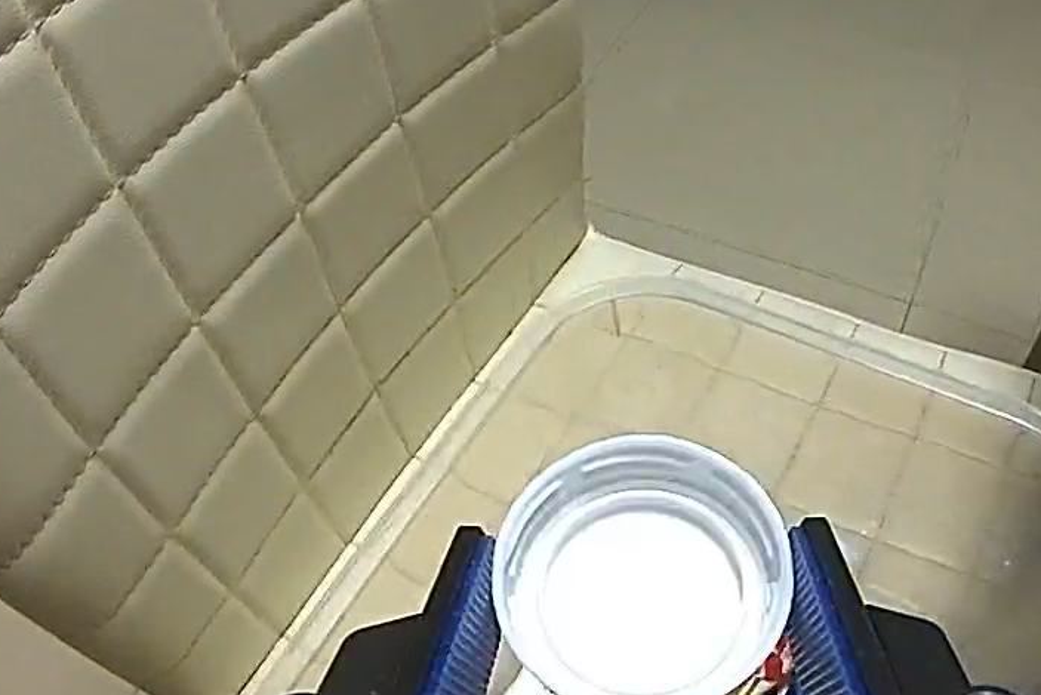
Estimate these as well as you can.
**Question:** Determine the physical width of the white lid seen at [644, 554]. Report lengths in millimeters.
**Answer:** ~40 millimeters

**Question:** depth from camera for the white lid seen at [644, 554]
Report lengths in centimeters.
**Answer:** ~12.8 centimeters

